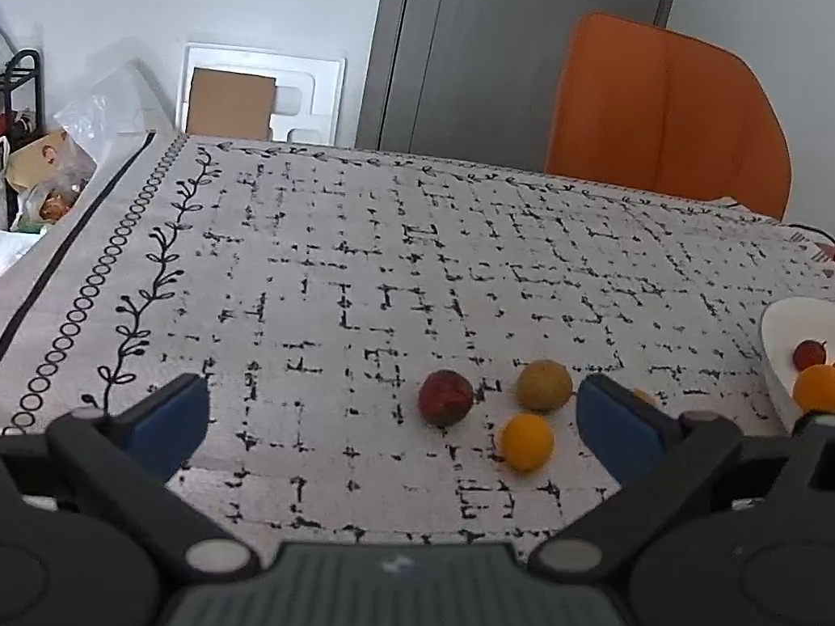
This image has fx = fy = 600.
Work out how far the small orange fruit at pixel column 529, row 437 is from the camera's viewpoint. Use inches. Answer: 9.7 in.
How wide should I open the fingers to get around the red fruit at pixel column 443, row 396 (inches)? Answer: 0.9 in.
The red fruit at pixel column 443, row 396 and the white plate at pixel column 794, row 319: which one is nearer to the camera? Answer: The red fruit.
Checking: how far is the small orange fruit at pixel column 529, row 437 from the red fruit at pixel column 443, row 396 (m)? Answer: 0.042 m.
